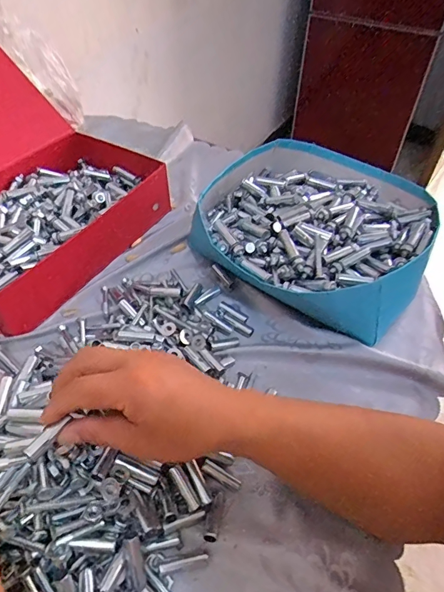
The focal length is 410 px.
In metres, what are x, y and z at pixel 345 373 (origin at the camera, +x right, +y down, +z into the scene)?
(0.136, 0.085, 0.449)

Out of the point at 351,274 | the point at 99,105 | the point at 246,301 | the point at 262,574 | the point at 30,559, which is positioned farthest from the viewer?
the point at 99,105

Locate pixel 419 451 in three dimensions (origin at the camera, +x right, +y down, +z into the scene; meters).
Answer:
(0.154, 0.122, 0.317)

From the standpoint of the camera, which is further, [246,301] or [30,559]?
[246,301]

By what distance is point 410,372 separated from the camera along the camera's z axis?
443 millimetres

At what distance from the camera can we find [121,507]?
321 millimetres

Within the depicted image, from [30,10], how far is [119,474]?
0.961 meters

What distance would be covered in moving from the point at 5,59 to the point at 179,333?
0.485m

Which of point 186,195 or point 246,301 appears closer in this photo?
point 246,301

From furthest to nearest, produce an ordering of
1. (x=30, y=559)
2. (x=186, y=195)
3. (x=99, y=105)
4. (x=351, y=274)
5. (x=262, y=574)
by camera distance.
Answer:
1. (x=99, y=105)
2. (x=186, y=195)
3. (x=351, y=274)
4. (x=262, y=574)
5. (x=30, y=559)

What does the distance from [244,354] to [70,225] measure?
0.271 meters

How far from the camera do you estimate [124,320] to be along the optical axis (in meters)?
0.471

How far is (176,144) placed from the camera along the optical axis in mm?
749

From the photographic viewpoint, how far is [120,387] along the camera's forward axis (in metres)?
0.280

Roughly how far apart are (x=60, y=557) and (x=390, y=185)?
0.566 meters

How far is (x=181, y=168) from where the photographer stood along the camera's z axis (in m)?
0.716

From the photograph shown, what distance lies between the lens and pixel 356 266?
46.2cm

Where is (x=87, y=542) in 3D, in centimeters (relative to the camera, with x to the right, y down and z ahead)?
(-10.2, 18.8, 30.9)

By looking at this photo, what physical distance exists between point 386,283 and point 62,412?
1.076 feet

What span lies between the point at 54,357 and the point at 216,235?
225 millimetres

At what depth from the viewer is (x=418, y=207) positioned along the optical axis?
1.765 feet

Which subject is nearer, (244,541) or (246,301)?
(244,541)

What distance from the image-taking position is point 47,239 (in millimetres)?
502
